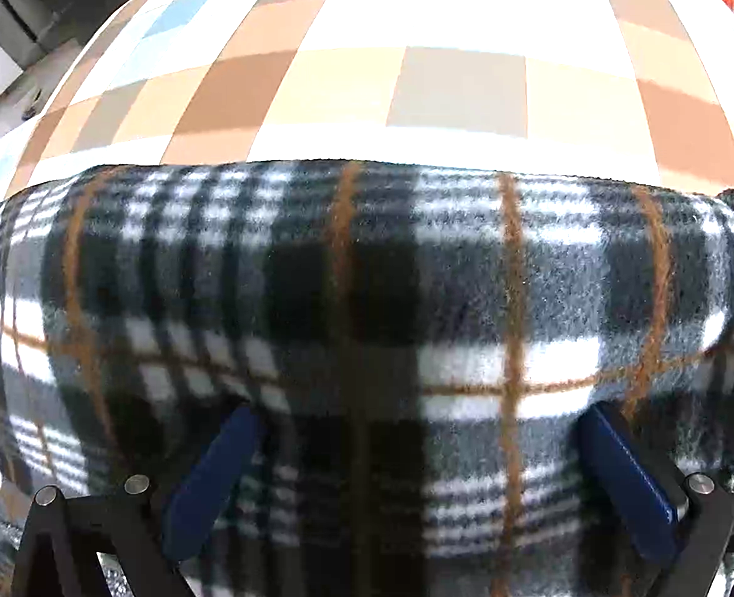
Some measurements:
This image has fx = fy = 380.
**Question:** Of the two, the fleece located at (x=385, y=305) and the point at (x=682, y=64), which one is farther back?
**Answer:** the point at (x=682, y=64)

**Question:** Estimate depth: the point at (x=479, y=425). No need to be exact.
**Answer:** 9 cm

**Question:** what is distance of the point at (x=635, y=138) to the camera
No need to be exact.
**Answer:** 13 cm

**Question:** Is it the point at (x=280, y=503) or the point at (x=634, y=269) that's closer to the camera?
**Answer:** the point at (x=634, y=269)

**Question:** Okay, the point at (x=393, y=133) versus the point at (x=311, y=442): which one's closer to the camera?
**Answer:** the point at (x=311, y=442)

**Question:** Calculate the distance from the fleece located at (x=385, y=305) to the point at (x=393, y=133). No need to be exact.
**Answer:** 10 cm

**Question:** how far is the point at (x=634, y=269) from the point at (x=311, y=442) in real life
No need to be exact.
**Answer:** 10 cm

